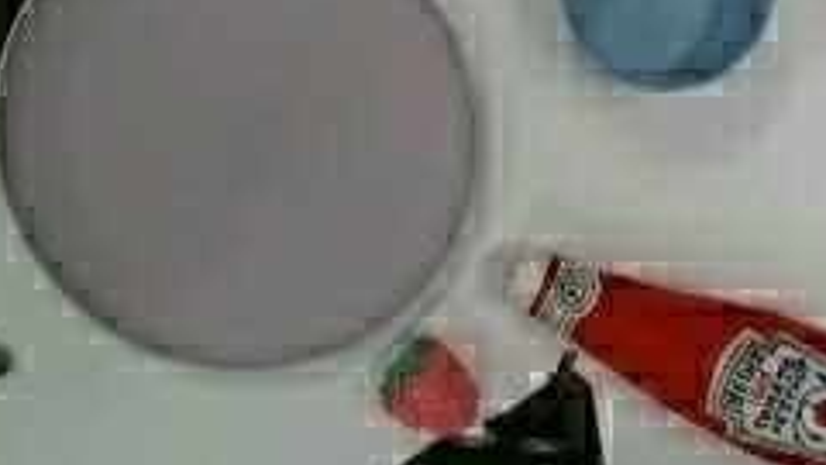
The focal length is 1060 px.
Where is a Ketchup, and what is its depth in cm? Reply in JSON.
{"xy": [762, 377], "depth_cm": 51.7}
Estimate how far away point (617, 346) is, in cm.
54.6
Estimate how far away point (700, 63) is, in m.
0.567
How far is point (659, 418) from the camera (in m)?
0.581
